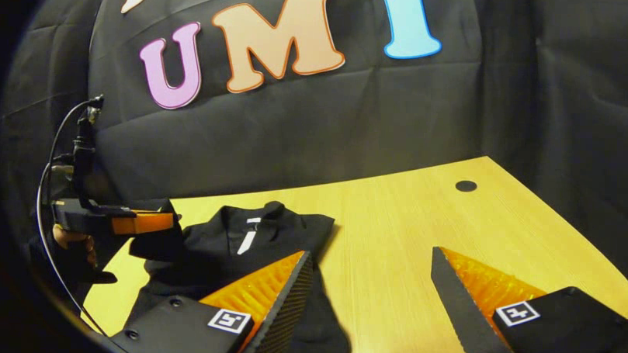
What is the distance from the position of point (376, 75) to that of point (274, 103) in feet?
0.99

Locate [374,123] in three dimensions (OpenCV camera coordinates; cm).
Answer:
(16.8, -17.0, 69.3)

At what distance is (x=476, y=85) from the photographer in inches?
22.79

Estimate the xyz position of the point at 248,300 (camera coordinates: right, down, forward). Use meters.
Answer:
(-0.032, 0.061, 0.098)

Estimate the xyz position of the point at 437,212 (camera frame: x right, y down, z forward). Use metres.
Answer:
(0.241, 0.084, 0.459)

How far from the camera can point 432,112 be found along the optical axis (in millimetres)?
640

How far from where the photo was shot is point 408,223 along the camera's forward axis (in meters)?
0.46

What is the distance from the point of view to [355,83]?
65.7 cm

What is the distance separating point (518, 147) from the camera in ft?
2.08

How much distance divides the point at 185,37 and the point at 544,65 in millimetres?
1181

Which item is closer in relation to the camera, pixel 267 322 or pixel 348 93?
pixel 267 322

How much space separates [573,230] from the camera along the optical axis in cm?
26.5

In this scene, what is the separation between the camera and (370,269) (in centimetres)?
37.1

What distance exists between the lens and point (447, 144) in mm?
668

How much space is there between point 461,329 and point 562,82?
86.8cm

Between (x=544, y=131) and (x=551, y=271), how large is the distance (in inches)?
25.11

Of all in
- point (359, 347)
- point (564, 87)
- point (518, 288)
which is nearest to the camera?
point (518, 288)

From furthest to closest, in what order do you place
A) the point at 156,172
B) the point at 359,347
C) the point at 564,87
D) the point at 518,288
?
the point at 156,172
the point at 564,87
the point at 359,347
the point at 518,288

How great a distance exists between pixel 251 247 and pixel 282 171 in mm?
350

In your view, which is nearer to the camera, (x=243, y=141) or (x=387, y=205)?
(x=387, y=205)

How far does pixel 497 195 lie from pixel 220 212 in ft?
2.21

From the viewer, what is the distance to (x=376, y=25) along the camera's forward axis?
0.57 m

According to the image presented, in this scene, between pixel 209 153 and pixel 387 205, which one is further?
pixel 209 153
